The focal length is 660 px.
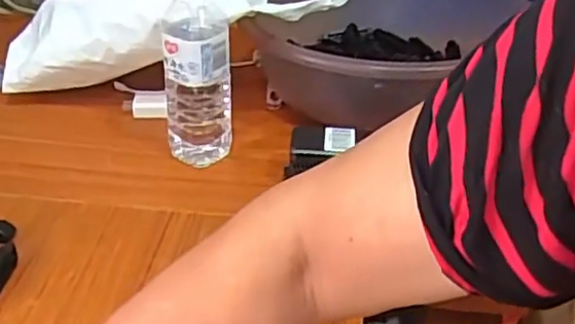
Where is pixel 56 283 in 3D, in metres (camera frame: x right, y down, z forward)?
(-0.197, 0.103, 0.556)

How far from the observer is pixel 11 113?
789 millimetres

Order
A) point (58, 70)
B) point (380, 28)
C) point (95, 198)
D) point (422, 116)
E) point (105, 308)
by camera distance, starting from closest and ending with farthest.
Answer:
point (422, 116) → point (105, 308) → point (95, 198) → point (58, 70) → point (380, 28)

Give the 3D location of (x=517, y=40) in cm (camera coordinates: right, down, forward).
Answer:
(8.7, -4.6, 25.4)

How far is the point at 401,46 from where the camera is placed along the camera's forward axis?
0.94m

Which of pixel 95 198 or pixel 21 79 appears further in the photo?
pixel 21 79

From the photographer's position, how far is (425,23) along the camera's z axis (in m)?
0.95

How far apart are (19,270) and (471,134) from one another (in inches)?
17.33

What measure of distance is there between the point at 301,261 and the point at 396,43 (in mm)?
651

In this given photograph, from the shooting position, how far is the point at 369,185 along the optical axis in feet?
1.00

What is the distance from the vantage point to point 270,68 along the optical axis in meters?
0.86

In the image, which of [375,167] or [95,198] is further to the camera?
[95,198]

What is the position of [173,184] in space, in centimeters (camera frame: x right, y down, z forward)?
(-11.9, 2.3, 68.4)

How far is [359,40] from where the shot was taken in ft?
3.07

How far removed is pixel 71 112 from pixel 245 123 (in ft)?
0.73

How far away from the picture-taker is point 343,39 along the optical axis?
0.94m

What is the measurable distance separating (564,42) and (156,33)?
0.54 m

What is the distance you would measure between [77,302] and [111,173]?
18.8 centimetres

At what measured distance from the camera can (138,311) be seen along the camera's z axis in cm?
34.2

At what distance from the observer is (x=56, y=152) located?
72.7cm

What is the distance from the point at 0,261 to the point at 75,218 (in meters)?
0.09

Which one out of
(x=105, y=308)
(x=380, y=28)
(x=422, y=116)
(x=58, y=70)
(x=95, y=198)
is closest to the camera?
(x=422, y=116)

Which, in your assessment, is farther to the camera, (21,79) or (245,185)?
(21,79)
